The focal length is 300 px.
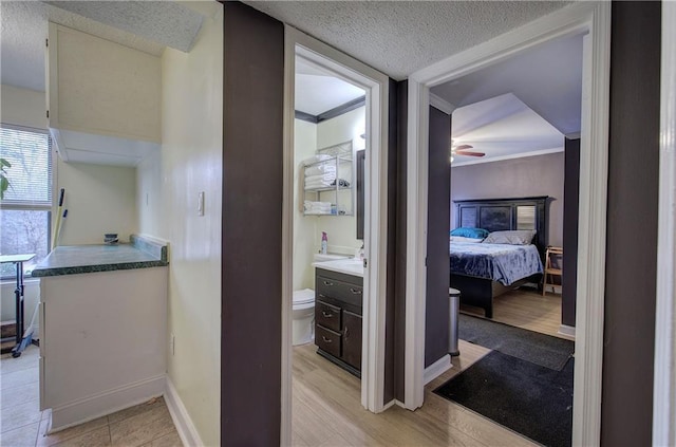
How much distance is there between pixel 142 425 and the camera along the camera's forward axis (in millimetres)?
1777

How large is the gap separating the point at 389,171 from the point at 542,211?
4.83m

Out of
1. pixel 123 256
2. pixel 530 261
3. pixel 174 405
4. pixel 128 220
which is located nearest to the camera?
pixel 174 405

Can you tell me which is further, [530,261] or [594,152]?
[530,261]

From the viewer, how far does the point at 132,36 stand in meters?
1.95

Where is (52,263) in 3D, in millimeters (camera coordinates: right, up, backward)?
(-1799, -253, -1868)

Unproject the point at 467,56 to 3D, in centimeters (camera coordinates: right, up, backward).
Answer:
(73, 94, -167)

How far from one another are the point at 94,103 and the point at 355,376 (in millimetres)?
2703

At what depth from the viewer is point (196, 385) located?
1.54 m

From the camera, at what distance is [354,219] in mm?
3133

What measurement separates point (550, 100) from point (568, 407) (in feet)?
7.59

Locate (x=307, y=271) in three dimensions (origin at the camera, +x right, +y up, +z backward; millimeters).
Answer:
(-354, -559, -3488)

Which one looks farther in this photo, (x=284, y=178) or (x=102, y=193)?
(x=102, y=193)

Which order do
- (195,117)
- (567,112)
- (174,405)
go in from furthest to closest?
1. (567,112)
2. (174,405)
3. (195,117)

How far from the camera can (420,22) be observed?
1404 millimetres

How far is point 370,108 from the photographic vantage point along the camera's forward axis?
198cm

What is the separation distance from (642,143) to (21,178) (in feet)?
15.2

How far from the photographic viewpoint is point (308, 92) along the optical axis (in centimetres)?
293

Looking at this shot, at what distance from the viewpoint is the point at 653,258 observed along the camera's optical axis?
1.09 m

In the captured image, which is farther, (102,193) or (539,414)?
(102,193)

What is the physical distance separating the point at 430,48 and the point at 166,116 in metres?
1.77

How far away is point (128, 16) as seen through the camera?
134cm

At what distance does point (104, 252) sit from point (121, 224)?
85 cm
